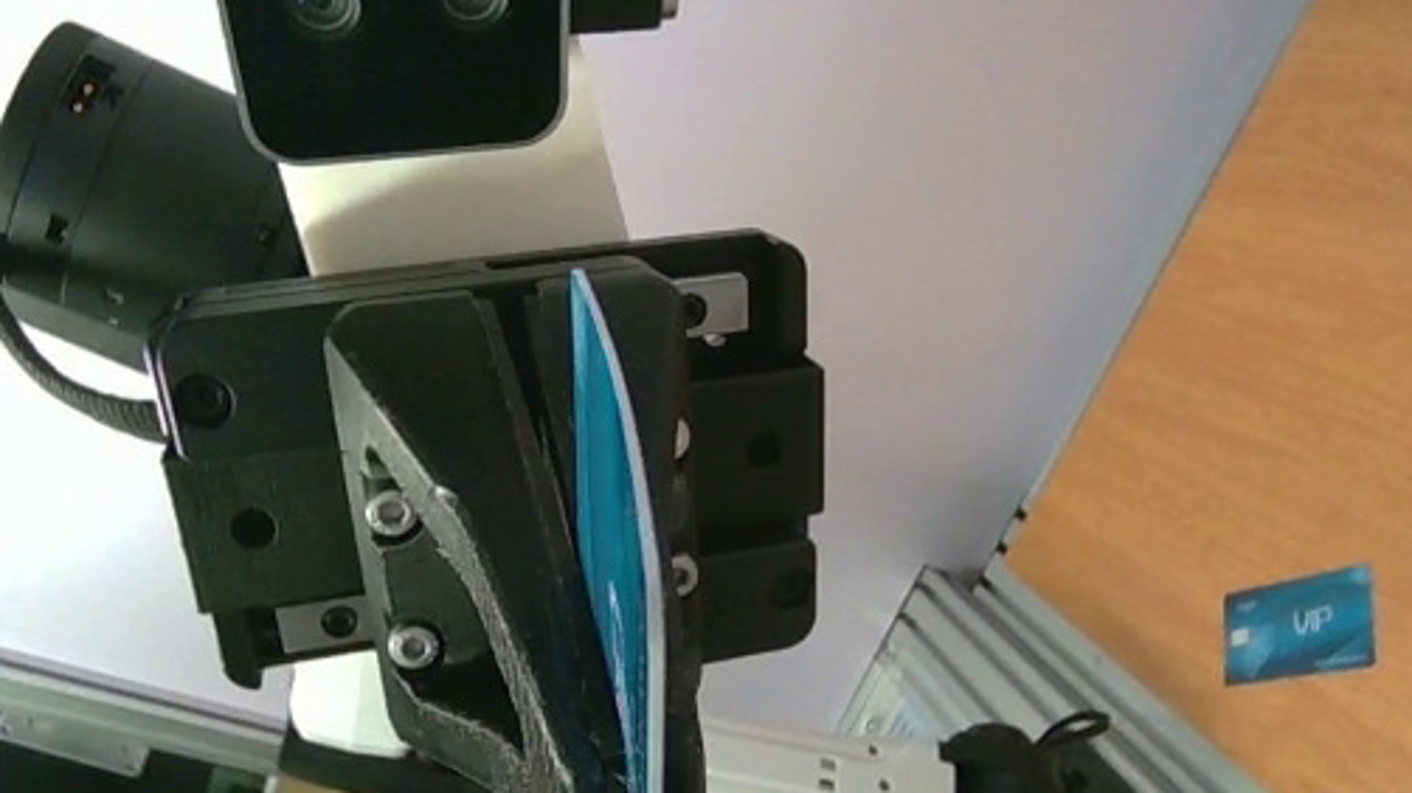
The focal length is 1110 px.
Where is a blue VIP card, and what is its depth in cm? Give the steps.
Position in the image: (1295, 628)
Endpoints: (1225, 634), (1371, 615)
Apparent size = √((1371 − 1225)² + (634 − 615)²) = 147 px
Real size ≈ 7.7 cm
Depth = focal length × real size / apparent size = 1110 × 7.7 / 147 = 58.1 cm
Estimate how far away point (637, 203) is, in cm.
73.9
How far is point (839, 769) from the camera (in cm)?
54.3
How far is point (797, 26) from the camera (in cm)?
71.8
